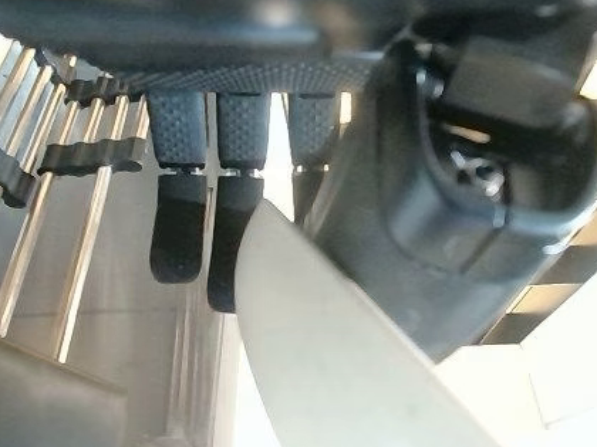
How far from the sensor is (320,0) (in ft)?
0.174

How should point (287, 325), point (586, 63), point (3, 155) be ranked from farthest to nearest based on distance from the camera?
point (3, 155)
point (287, 325)
point (586, 63)

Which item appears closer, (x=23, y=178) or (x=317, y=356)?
(x=317, y=356)

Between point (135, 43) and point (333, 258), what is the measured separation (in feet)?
0.146

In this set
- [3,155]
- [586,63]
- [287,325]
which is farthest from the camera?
[3,155]

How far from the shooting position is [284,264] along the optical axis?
0.254 ft

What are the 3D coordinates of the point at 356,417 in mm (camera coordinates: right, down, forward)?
(8, 28, 63)

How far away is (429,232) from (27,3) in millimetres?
60

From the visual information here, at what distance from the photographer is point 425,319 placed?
6.8cm

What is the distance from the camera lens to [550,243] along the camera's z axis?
5.5 cm

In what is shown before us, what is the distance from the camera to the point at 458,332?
0.229 ft

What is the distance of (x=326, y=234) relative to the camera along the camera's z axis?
71 millimetres

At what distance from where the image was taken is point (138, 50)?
67 mm

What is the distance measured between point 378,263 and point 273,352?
0.090 ft

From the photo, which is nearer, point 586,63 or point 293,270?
point 586,63

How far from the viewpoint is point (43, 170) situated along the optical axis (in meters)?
0.258

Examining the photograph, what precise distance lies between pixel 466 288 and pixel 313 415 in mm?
31

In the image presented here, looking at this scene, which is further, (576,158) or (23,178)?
(23,178)

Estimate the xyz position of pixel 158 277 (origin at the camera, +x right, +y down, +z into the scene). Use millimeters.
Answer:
(-46, 18, 143)

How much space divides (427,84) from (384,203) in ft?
0.056

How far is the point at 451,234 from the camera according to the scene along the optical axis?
0.185 ft

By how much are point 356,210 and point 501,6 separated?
0.105 ft

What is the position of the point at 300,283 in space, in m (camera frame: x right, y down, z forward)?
(0.000, 0.010, 0.073)
